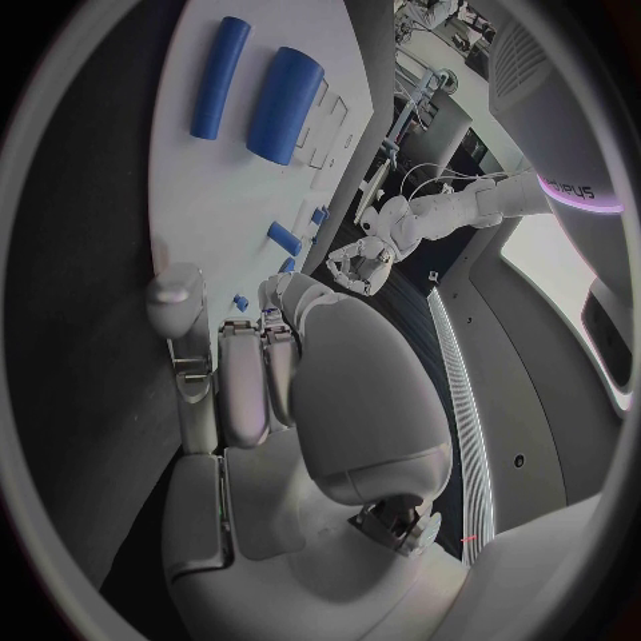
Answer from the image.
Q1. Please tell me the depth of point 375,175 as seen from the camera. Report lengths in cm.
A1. 138.3 cm

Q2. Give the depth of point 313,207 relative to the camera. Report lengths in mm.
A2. 292 mm

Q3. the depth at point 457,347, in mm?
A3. 1609 mm

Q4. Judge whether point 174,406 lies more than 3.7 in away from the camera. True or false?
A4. True

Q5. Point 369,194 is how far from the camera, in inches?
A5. 58.6 in

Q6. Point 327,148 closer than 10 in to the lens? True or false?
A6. True

